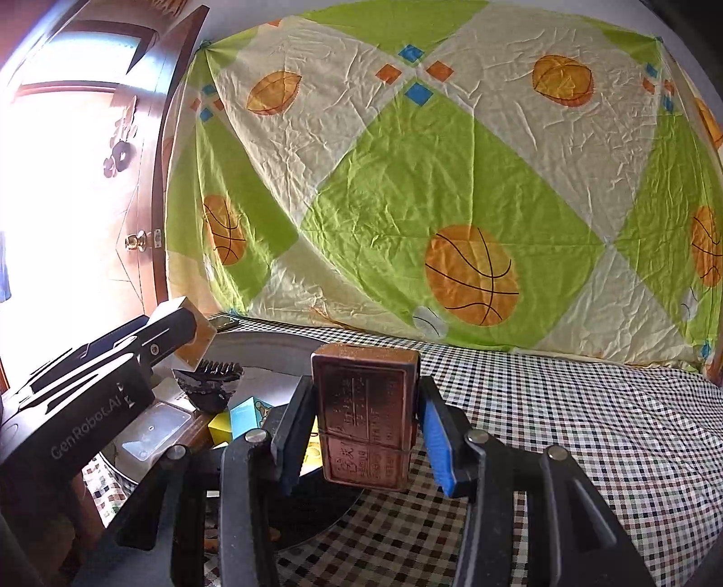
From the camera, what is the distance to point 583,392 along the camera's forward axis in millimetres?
293

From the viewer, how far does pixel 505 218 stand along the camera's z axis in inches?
14.31

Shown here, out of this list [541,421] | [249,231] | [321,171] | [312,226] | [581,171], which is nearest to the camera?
[541,421]

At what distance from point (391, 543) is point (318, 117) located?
1.929 feet

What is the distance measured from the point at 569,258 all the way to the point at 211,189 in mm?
721

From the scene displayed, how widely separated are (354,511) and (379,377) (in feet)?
0.45

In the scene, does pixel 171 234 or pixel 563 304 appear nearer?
pixel 563 304

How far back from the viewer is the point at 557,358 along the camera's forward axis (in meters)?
0.40

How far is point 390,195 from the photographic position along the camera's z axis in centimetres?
41.3

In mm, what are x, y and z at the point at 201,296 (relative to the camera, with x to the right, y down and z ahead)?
(-432, -39, 646)

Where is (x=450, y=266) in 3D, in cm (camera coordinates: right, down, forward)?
(13.2, -6.9, 41.2)

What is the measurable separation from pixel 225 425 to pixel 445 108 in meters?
0.51

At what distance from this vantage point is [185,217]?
0.58 metres

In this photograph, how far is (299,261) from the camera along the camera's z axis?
20.57 inches

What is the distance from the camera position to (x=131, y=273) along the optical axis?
2.251 ft

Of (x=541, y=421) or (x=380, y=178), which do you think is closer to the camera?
(x=541, y=421)

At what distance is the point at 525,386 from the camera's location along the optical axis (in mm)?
327

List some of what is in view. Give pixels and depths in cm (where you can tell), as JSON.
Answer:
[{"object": "checkered tablecloth", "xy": [564, 429], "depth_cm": 23.2}, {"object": "clear plastic box", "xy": [154, 429]}, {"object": "black hair clip", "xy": [209, 383], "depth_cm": 22.5}, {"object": "basketball-print sheet", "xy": [406, 180], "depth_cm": 39.7}, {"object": "embossed copper-coloured box", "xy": [365, 420], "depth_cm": 10.9}]
